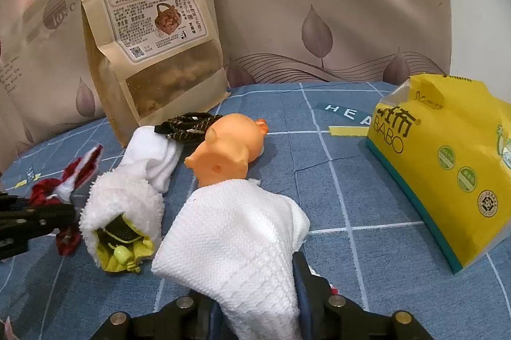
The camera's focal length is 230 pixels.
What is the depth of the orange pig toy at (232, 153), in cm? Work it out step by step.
True span ≈ 3.9 cm
Edges: (205, 133), (248, 165)
Span in the image = √((248 - 205)² + (165 - 133)²) = 54 px
Depth = focal length × true span / span in the image = 230 × 3.9 / 54 = 16.6 cm
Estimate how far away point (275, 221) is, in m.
0.101
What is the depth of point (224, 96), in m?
0.316
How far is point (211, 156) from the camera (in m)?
0.156
